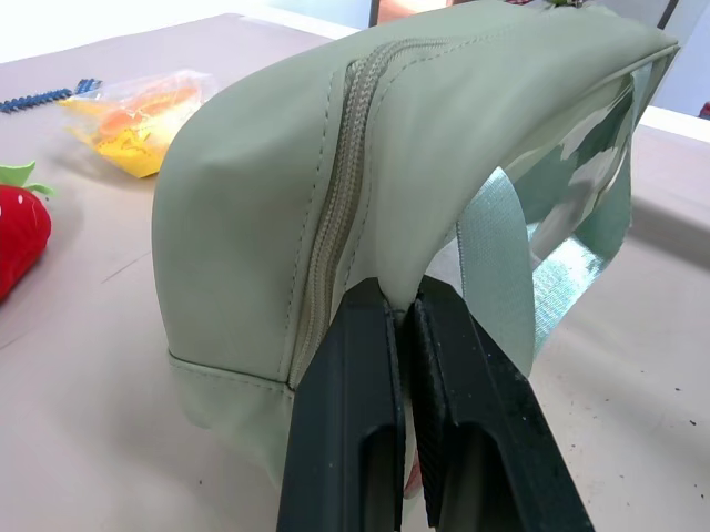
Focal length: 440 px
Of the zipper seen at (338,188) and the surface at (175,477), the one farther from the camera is the surface at (175,477).
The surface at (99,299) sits 24.3 centimetres from the camera.
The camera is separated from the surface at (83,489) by 16.9 centimetres.
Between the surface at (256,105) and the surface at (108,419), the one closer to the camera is the surface at (256,105).
